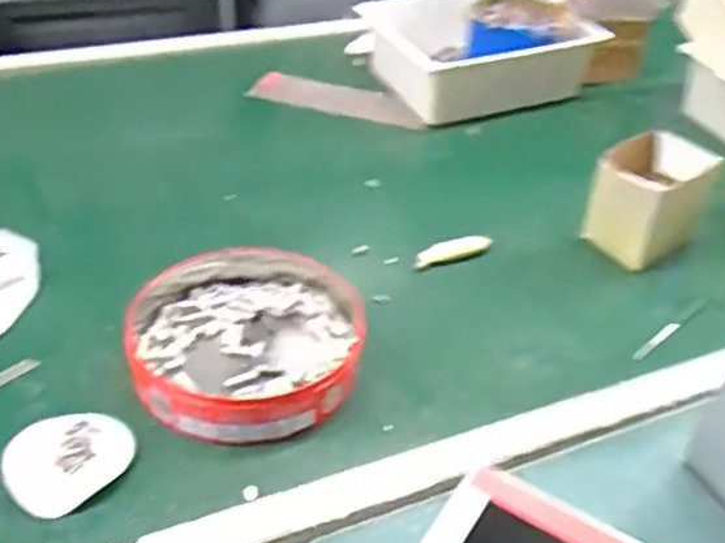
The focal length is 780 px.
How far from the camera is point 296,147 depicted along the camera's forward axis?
128.1 cm

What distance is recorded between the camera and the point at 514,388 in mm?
856

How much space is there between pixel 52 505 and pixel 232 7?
3.914ft

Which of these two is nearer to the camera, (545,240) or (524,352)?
(524,352)

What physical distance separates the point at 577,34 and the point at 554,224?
14.55 inches

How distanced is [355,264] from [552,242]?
0.938ft

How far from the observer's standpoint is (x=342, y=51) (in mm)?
1385

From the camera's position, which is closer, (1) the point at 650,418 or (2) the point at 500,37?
(1) the point at 650,418

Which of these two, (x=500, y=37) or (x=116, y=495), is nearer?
(x=116, y=495)

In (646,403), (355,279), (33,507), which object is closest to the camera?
(33,507)

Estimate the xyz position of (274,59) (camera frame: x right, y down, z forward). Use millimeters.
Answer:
(-150, -364, 1359)

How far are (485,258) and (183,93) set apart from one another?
0.652 metres

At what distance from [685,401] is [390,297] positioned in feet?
1.202

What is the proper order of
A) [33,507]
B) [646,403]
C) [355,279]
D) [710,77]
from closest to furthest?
[33,507], [646,403], [355,279], [710,77]

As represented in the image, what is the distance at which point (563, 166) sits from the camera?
118.0cm

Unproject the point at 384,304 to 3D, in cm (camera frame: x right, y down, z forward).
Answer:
(2.7, 4.1, 97.6)

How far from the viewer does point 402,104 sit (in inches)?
53.89

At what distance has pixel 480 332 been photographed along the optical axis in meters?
0.925

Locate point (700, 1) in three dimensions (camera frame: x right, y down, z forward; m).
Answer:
(0.529, -0.421, 1.216)

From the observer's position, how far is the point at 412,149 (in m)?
1.257

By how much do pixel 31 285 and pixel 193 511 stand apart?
0.403 meters

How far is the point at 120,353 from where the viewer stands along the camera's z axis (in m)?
0.859

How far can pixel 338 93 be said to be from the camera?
1.368m
